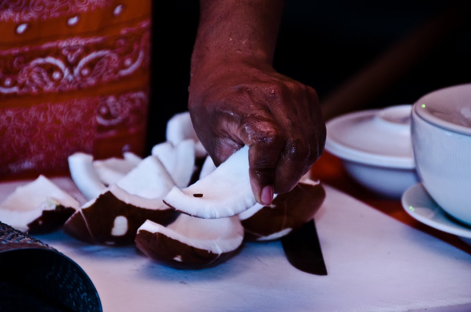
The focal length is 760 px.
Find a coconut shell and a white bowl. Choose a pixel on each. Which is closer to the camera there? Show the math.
Coconut shell: pixel (106, 217), depth ≈ 58.4 cm
White bowl: pixel (375, 148), depth ≈ 72.0 cm
Depths: 58.4 < 72.0
Closer: coconut shell
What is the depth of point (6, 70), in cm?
70.7
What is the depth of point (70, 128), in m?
0.760
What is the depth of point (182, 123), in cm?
72.2
